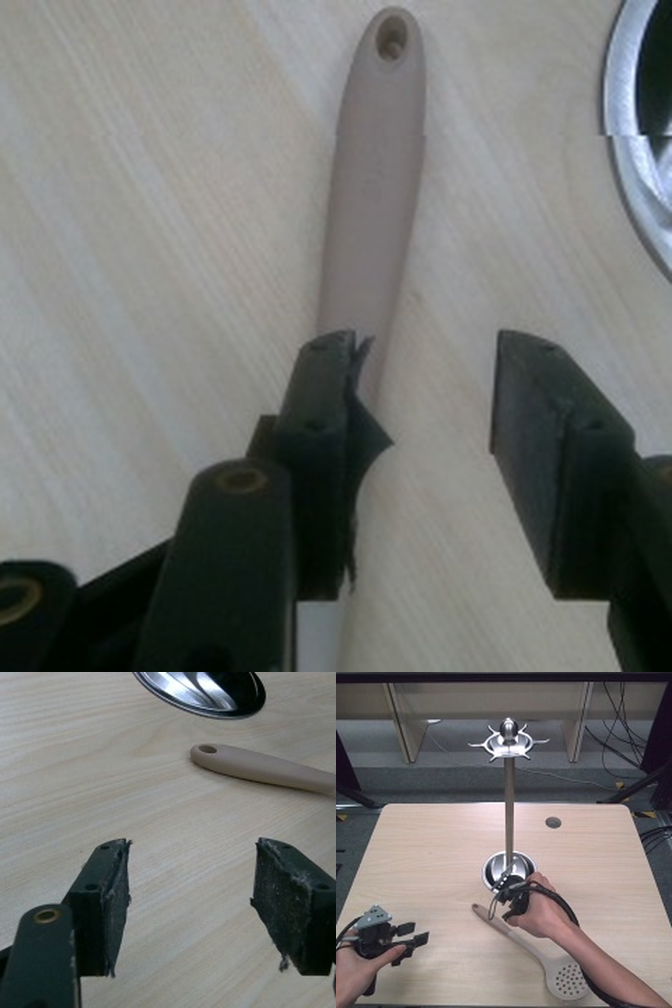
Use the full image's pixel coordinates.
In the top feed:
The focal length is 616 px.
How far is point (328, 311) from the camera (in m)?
0.17
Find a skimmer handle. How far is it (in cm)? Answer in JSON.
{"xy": [371, 181], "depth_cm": 16.4}
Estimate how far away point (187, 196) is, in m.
0.17
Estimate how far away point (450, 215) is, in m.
0.17
